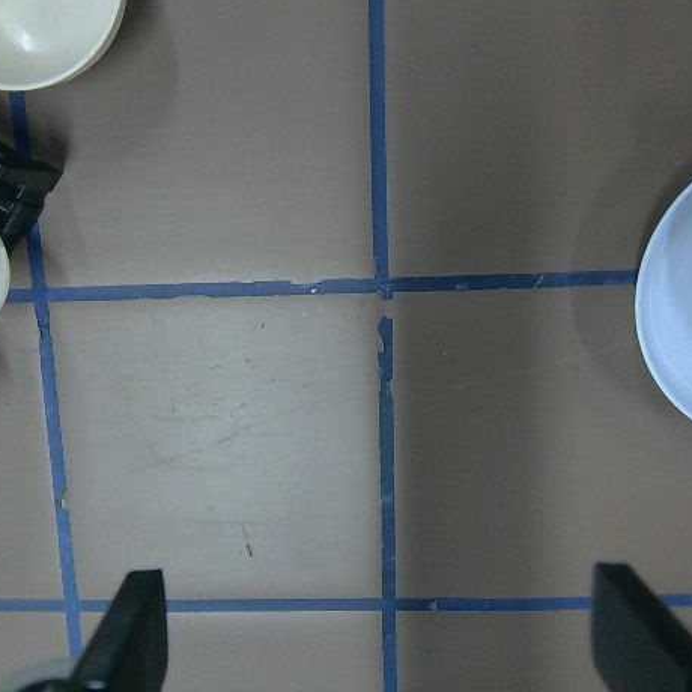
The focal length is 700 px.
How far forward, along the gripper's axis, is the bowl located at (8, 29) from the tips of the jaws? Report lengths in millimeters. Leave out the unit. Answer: 318
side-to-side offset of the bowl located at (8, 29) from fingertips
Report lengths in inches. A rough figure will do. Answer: 9 to the left
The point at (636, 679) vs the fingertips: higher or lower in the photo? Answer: lower
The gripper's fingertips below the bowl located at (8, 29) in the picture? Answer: yes
